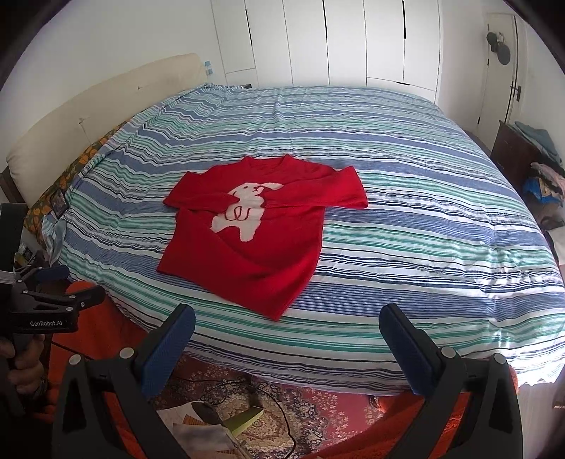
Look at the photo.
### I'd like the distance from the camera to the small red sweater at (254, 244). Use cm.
40.0 cm

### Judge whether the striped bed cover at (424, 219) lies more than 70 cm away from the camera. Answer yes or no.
no

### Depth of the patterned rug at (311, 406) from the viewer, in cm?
53.9 cm

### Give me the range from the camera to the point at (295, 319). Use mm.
292 mm

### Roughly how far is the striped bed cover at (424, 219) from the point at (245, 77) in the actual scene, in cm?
236.4 cm

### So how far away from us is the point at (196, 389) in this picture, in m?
0.596 m

